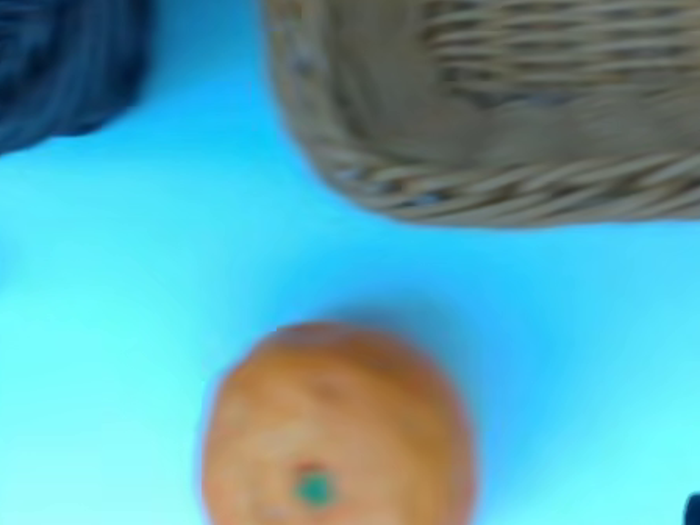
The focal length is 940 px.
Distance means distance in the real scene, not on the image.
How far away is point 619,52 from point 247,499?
15.7 cm

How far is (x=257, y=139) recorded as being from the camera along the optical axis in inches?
11.03

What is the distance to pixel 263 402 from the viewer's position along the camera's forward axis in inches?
9.17

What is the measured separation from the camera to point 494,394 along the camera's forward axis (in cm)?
26.6

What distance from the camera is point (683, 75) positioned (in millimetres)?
266

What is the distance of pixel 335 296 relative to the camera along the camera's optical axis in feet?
0.897

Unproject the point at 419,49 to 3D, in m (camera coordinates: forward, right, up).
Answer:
(0.264, 0.019, 0.058)

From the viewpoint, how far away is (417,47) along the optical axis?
0.264 meters

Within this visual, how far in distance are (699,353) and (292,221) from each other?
11.8 cm

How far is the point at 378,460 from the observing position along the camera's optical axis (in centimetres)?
22.6

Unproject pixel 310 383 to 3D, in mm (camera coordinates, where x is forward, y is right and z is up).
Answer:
(232, -10, -30)

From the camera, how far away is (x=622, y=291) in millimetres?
265

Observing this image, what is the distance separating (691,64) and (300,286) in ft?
0.402

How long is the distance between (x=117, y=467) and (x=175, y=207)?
8.0 centimetres

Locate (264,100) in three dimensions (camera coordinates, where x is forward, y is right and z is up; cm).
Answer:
(28.1, -2.5, 4.8)

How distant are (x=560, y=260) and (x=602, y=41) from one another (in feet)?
0.199

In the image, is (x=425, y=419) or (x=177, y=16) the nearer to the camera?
(x=425, y=419)

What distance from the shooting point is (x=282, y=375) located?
23.4cm

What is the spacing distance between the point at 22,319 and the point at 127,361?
0.035m
